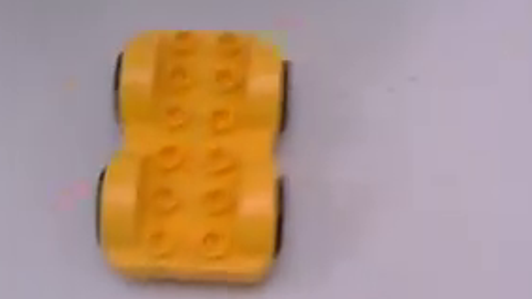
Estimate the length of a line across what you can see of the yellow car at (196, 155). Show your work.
True span ≈ 5.2 cm
Edge pixels: (117, 152), (275, 159)
Span in pixels = √((275 − 117)² + (159 − 152)²) = 158 px
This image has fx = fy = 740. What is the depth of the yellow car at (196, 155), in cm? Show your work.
Depth = focal length × true span / span in pixels = 740 × 5.2 / 158 = 24.4 cm
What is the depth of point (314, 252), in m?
0.256
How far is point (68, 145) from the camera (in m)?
0.273
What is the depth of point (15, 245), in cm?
25.7
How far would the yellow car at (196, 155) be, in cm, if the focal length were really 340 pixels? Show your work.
Depth = focal length × true span / span in pixels = 340 × 5.2 / 158 = 11.2 cm
